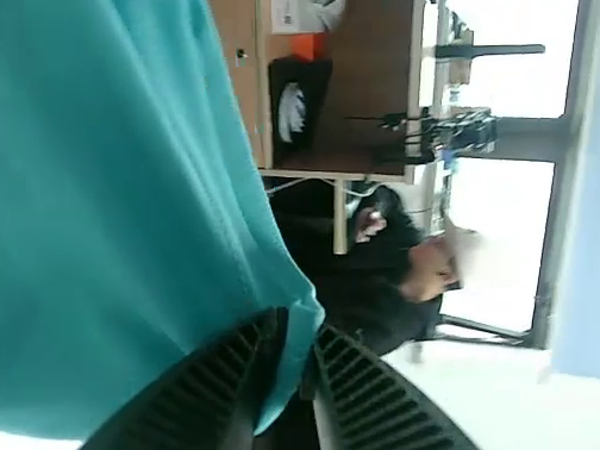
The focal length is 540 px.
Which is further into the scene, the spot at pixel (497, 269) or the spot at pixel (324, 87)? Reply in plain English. The spot at pixel (497, 269) sits farther back.
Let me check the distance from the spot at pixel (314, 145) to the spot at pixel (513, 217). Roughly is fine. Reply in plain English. Somewhere around 4 ft.
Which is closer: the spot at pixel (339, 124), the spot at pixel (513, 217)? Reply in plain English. The closer one is the spot at pixel (339, 124).
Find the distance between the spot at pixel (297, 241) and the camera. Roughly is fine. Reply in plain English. Around 5 ft.
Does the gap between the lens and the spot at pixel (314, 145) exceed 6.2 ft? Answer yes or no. No
